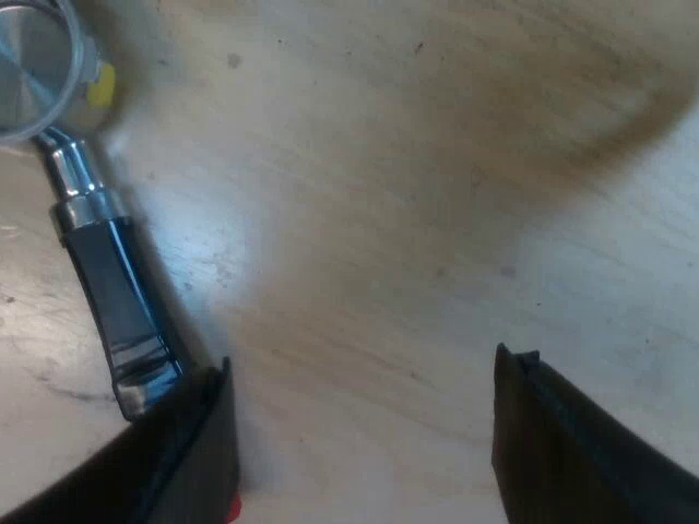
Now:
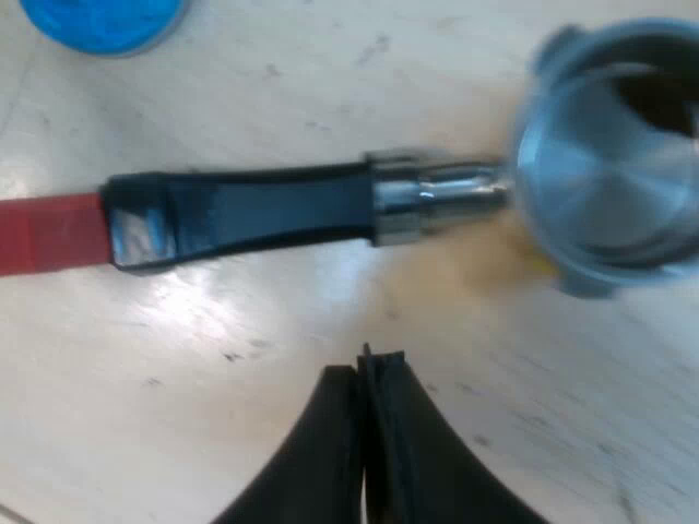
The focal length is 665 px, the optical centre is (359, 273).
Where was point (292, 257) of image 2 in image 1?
out of view
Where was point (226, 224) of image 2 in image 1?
out of view
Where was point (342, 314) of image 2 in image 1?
out of view
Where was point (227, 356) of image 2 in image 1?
out of view
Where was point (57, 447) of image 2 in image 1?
out of view
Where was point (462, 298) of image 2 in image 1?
out of view
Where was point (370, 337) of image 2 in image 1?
out of view
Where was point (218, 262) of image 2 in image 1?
out of view
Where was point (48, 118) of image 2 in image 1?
out of view
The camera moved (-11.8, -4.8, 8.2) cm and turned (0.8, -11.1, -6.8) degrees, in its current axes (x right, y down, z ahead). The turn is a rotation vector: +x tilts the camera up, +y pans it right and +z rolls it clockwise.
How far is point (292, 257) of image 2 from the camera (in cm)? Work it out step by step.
Same point in image 1: out of view, so can't triangulate
Estimated depth ≈ 20.1 cm
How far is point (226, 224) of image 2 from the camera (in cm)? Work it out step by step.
Same point in image 1: out of view, so can't triangulate
Estimated depth ≈ 17.6 cm
